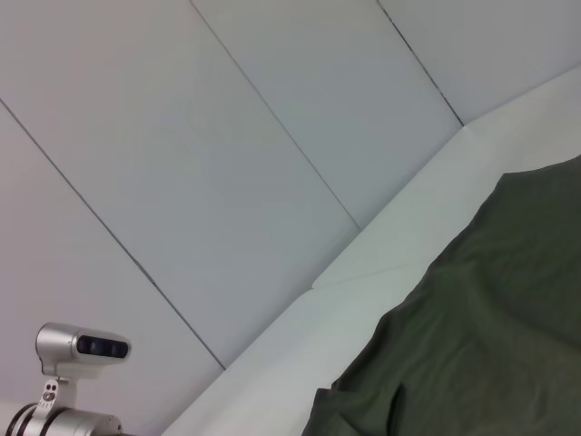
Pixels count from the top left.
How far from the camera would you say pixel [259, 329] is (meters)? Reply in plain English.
In camera coordinates, pixel [259, 329] has a depth of 0.959 meters.
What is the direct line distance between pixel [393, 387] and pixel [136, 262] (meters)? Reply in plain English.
The direct distance between pixel [393, 387] and pixel [136, 262] works out to 0.549 meters.
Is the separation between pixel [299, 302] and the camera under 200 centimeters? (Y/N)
Y
